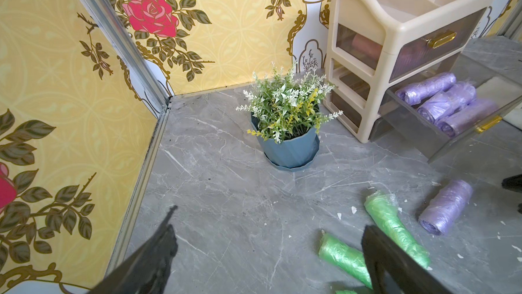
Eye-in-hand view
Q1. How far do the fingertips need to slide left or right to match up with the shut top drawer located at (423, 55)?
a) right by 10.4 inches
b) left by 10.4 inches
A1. a)

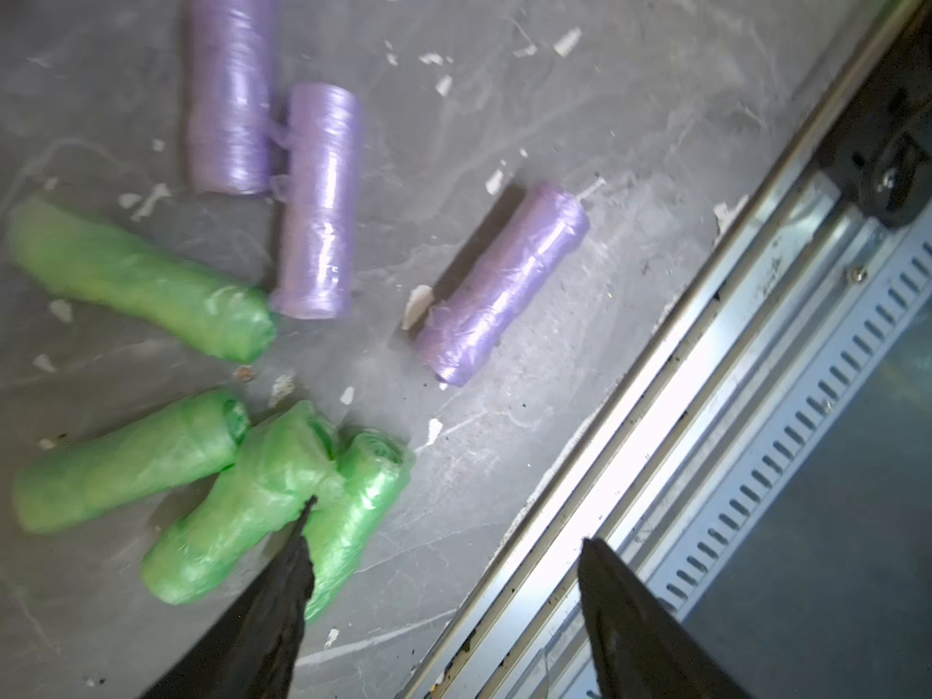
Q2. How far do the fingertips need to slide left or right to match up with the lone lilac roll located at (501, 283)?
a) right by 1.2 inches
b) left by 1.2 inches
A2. a)

